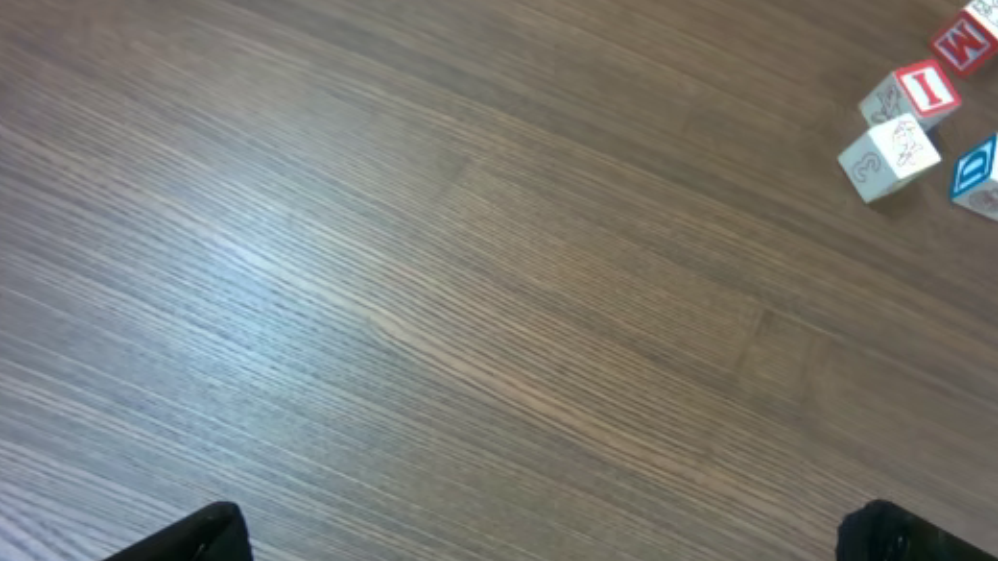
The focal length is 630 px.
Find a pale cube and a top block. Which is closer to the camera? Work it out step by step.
Pale cube: pixel (885, 160), depth ≈ 31.1 cm
Top block: pixel (991, 18), depth ≈ 34.6 cm
Compare the depths: 31.1 < 34.6
Closer: pale cube
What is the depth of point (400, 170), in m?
0.30
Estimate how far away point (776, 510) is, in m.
0.28
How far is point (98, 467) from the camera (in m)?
0.24
